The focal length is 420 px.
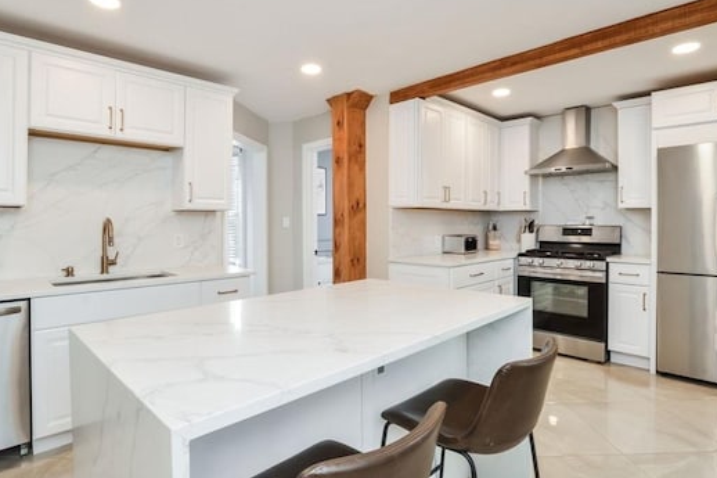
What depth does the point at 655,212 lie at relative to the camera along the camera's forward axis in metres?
3.41

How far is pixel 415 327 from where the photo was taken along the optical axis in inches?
55.1

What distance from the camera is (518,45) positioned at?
8.77ft

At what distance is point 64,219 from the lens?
270cm

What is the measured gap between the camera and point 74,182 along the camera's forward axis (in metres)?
2.73

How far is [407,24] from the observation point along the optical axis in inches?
93.7

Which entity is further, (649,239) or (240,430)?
(649,239)

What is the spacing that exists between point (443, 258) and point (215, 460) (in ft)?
9.97

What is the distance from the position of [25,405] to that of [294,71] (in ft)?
8.59

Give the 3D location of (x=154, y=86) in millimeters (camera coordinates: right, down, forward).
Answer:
(-1388, -1036, 2760)

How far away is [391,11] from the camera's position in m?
2.23

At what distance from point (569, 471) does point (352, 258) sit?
2162mm

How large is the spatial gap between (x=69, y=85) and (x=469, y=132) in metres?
3.36

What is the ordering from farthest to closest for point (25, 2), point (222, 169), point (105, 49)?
point (222, 169), point (105, 49), point (25, 2)

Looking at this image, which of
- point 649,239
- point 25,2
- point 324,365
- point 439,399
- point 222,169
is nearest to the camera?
point 324,365

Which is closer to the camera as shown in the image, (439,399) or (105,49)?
(439,399)

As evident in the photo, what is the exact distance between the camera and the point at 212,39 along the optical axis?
2.53 m

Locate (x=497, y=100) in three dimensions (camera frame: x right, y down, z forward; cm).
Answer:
(133, -133, 400)

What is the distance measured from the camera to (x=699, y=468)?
7.24 ft

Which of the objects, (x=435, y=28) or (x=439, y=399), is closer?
(x=439, y=399)

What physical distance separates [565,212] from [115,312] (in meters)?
4.27

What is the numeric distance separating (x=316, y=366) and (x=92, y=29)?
8.20 ft

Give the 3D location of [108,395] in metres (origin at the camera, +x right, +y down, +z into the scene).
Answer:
(-0.60, 0.37, 1.01)
